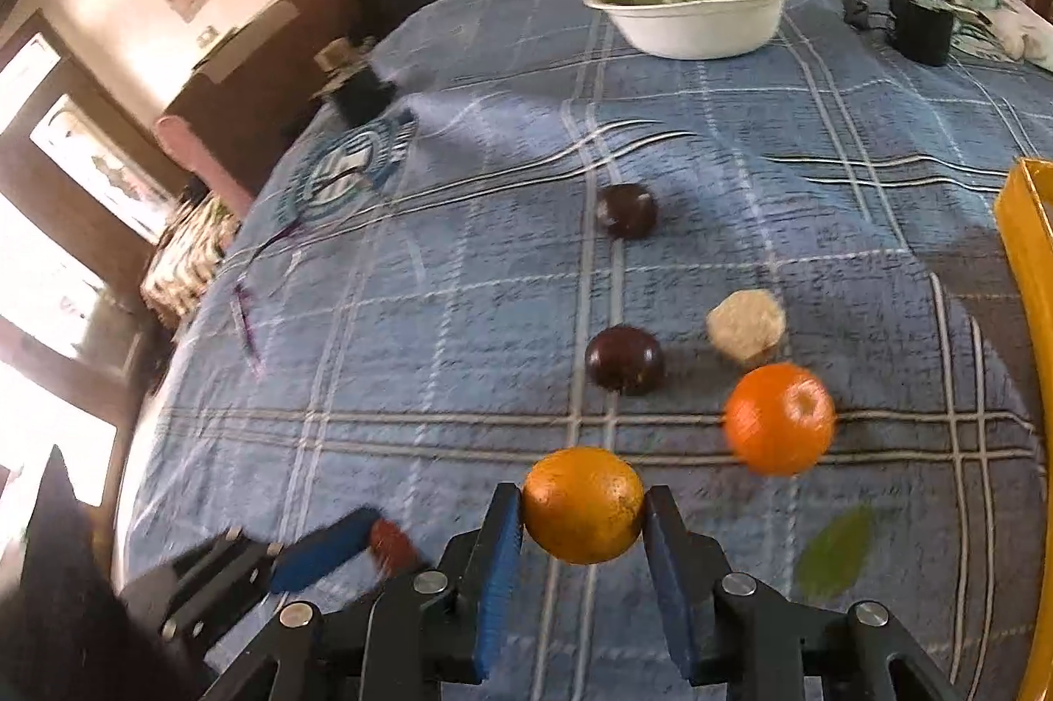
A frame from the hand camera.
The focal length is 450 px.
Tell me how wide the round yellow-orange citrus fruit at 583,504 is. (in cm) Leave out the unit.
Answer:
3.1
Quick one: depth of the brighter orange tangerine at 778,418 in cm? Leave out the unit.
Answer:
12.9
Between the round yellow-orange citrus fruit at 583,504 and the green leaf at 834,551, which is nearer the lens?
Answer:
round yellow-orange citrus fruit
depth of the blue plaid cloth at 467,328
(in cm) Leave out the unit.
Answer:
21.2
